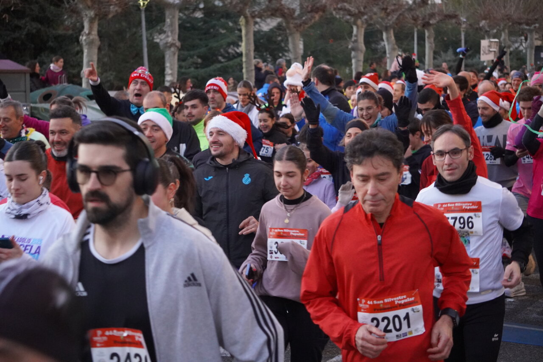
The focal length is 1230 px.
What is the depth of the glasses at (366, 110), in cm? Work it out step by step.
Edges: (357, 110), (374, 109)
Actual size ≈ 12.7 cm
Size in the image = √((374 - 357)² + (110 - 109)²) = 17 px
Distance from the camera = focal length × actual size / size in the image = 1230 × 12.7 / 17 = 918.9 cm
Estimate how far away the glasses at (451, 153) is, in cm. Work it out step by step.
Edges: (432, 153), (467, 149)
Actual size ≈ 15.2 cm
Size in the image = √((467 - 432)² + (153 - 149)²) = 35 px
Distance from the camera = focal length × actual size / size in the image = 1230 × 15.2 / 35 = 534.2 cm
